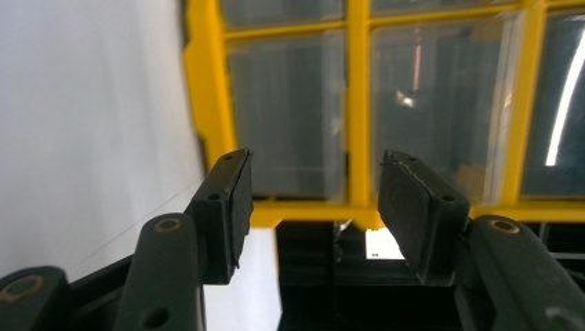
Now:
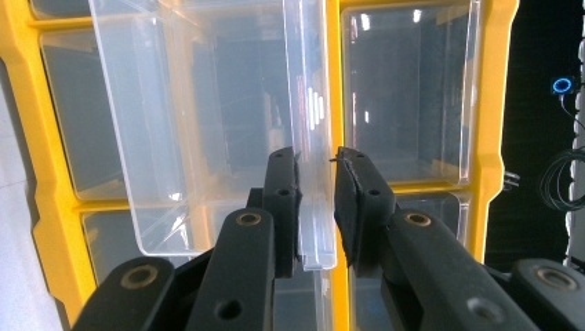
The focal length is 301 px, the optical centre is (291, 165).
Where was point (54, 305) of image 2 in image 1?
[195, 137]
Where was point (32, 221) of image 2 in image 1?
[181, 43]
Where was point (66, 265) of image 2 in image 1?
[215, 86]
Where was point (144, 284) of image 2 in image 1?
on the gripper
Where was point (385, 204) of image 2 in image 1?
on the gripper
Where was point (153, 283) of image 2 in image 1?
on the gripper
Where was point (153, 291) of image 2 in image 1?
on the gripper
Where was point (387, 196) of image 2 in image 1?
on the gripper
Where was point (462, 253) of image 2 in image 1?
on the gripper
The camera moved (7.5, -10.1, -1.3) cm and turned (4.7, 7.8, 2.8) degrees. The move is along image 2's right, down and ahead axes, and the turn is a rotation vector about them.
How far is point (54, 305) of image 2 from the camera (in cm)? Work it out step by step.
Same point in image 1: (195, 137)
Lens distortion: small
Corrected for the turn = (195, 137) rotated by (-4.7, -7.8, -2.8) degrees = (147, 167)
Parallax in y = 167 - 305 = -138 px
Pixels from centre = 167 - 165 = 2 px
Depth = (focal length * move down - pixels from centre * move ahead) / parallax = (301 * (-10.1) - 2 * (-1.3)) / (-138) = (-3040.1 - (-2.6)) / (-138) = -3037.5 / (-138) = 22.0 cm
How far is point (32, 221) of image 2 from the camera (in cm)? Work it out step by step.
Same point in image 1: (181, 43)
Lens distortion: small
Corrected for the turn = (181, 43) rotated by (-4.7, -7.8, -2.8) degrees = (130, 71)
Parallax in y = 71 - 221 = -150 px
Pixels from centre = 71 - 165 = -94 px
Depth = (focal length * move down - pixels from centre * move ahead) / parallax = (301 * (-10.1) - (-94) * (-1.3)) / (-150) = (-3040.1 - 122.2) / (-150) = -3162.3 / (-150) = 21.1 cm
